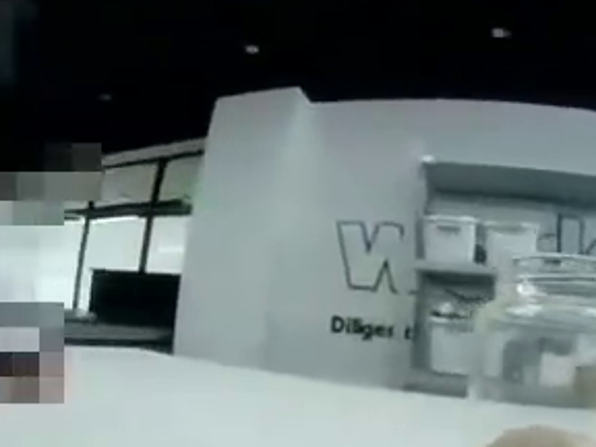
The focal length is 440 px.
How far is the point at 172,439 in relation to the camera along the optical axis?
1.310 feet

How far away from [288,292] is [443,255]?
1.196m

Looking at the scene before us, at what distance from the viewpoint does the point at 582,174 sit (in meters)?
1.933

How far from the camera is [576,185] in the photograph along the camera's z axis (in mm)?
2060

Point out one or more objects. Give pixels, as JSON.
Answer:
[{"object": "glass cup", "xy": [553, 359]}]

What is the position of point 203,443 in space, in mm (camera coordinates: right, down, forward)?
(-104, 218, 400)

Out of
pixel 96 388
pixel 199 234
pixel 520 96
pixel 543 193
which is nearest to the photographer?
pixel 96 388

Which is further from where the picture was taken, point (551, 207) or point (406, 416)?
point (551, 207)

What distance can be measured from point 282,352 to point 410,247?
1.110m

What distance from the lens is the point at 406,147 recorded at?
2905 mm

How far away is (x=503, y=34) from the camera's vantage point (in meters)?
2.237

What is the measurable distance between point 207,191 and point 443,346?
6.581 feet

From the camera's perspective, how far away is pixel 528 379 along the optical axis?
0.421ft

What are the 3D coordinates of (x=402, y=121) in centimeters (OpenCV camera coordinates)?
(70.5, -73.8, 296.7)

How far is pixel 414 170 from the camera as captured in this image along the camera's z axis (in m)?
2.844

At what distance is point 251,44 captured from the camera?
110.07 inches

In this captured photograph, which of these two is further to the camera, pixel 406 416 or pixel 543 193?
pixel 543 193

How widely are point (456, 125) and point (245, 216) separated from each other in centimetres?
156.6
